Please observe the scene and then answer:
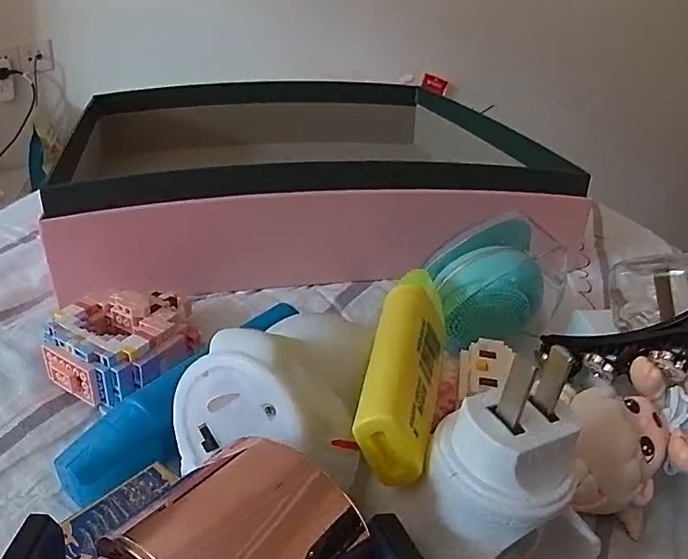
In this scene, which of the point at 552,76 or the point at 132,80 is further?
the point at 552,76

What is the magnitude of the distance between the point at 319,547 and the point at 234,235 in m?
0.166

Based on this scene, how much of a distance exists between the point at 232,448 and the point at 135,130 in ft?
1.219

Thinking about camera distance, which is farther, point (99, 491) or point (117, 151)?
point (117, 151)

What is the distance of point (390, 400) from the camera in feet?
0.408

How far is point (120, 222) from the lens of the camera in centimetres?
21.5

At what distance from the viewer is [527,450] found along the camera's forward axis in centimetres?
10.5

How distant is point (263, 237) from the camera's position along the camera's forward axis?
0.240 meters

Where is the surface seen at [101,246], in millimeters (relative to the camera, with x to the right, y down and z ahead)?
(-103, -17, 217)

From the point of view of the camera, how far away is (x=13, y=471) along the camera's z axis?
0.451 ft

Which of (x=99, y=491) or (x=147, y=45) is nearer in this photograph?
(x=99, y=491)

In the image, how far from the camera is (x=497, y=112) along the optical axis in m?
1.652

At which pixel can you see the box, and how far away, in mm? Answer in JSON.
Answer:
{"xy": [307, 225], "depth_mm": 243}

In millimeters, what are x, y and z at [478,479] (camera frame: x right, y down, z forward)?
(30, 41, 109)

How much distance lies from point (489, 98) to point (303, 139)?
1.347m

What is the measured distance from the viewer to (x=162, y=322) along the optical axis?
7.29 inches

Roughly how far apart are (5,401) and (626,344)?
8.90 inches

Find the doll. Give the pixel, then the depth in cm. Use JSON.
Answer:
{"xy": [633, 436], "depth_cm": 14.6}

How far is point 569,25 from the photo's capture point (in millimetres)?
1577
